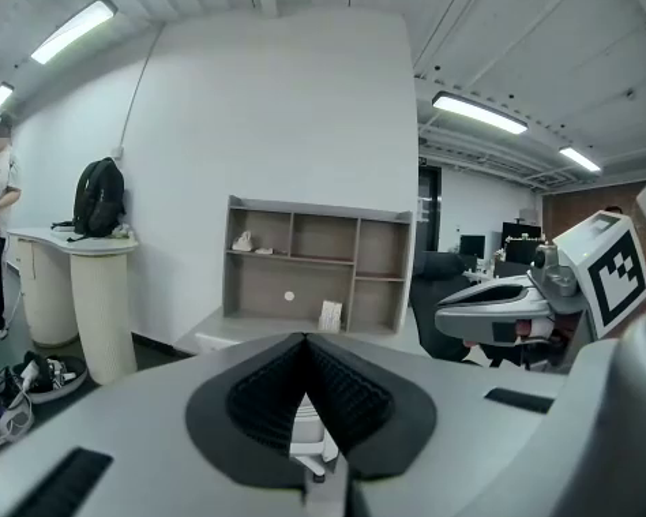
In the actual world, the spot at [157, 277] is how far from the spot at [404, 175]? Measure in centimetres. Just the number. 160.3
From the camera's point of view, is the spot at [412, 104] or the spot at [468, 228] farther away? spot at [468, 228]
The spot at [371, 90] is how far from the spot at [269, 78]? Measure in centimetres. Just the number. 62.6
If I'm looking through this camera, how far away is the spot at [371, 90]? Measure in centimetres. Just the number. 96.7
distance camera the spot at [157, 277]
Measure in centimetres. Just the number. 107.0
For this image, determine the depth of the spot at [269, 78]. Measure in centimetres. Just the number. 92.8
